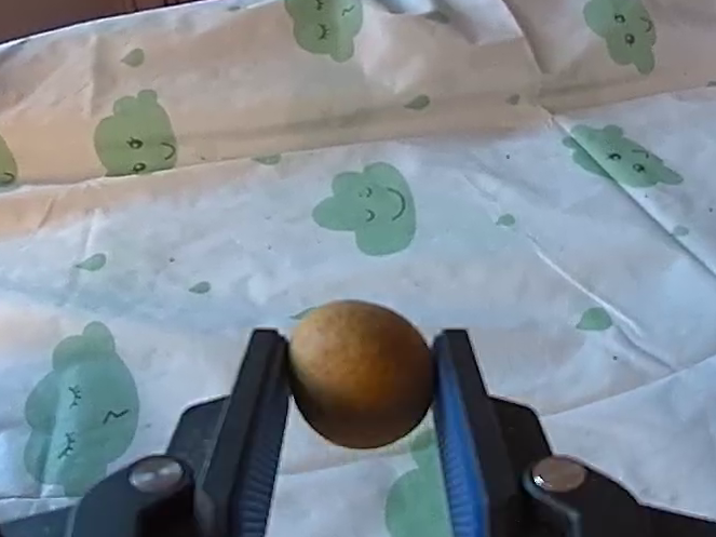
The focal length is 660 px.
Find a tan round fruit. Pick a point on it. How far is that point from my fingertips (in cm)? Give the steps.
Where the fingertips would meet: pixel (356, 354), depth ≈ 13.1 cm
Tan round fruit: pixel (362, 362), depth ≈ 10.4 cm
Ahead = object depth - fingertip depth = 10.4 - 13.1 = -2.7 cm
Right of the fingertips ≈ 0.1 cm
Down from the fingertips ≈ -0.6 cm
Distance = √(ahead² + right² + down²) = √((-2.7)² + 0.1² + (-0.6)²) = 2.8 cm
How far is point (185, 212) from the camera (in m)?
0.295
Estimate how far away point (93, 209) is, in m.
0.301
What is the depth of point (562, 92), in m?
0.351
